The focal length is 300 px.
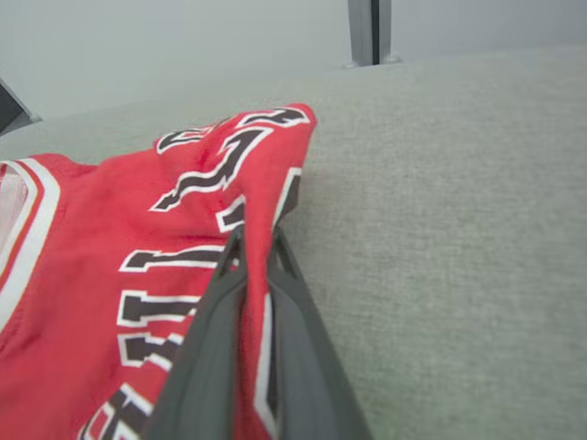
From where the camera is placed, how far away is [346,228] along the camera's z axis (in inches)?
6.05

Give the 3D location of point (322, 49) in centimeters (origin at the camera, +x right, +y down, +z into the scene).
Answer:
(5.0, -30.4, 53.4)

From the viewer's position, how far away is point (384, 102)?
0.23 m

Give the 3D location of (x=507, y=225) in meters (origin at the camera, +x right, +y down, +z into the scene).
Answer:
(0.092, 0.002, 0.138)

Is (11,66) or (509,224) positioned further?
(11,66)

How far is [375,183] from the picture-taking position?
17.1 centimetres

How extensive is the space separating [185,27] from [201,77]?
97 millimetres

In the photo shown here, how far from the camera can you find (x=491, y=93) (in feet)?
0.69

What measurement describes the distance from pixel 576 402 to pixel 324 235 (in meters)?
0.10

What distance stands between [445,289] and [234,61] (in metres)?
0.60

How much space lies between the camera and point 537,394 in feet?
0.32

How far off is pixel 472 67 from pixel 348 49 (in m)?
0.34

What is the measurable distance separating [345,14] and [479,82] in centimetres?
36.1

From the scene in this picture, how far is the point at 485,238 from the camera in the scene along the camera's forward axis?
136 millimetres

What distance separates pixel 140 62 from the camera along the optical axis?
62.3 cm

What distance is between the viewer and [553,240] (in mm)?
129

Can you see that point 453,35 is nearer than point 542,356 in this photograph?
No

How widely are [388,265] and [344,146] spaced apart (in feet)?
0.31

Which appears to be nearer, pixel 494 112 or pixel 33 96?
pixel 494 112

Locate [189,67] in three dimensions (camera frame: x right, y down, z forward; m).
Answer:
(-0.220, -0.325, 0.607)

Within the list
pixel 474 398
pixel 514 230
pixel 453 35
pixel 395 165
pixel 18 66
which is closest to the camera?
pixel 474 398

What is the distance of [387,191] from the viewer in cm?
16.5

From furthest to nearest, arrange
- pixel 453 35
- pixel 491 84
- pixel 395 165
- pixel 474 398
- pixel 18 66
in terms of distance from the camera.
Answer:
1. pixel 18 66
2. pixel 453 35
3. pixel 491 84
4. pixel 395 165
5. pixel 474 398
